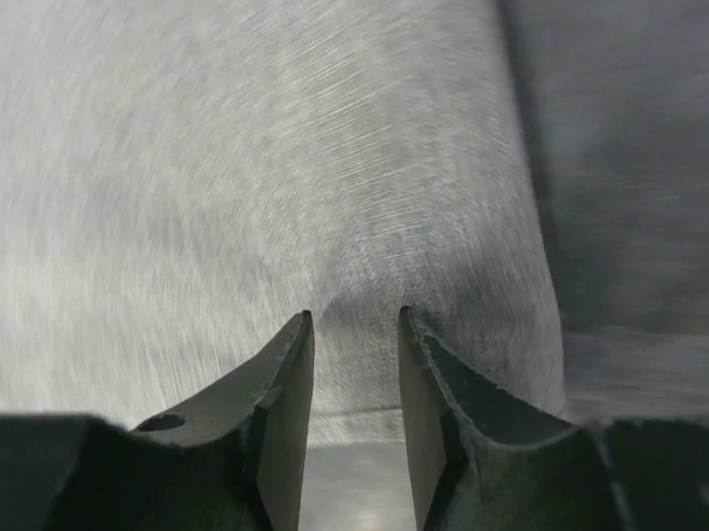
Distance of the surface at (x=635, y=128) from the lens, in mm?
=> 120 mm.
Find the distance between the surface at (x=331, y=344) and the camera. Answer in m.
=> 0.161 m.
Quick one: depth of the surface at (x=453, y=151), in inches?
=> 5.2 in.
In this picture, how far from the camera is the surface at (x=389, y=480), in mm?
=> 169 mm.
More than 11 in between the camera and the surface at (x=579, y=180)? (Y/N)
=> N.
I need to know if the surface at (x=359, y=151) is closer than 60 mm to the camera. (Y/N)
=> N.
